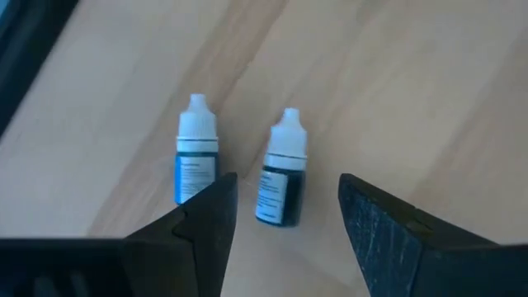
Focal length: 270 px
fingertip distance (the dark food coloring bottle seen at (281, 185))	0.007 m
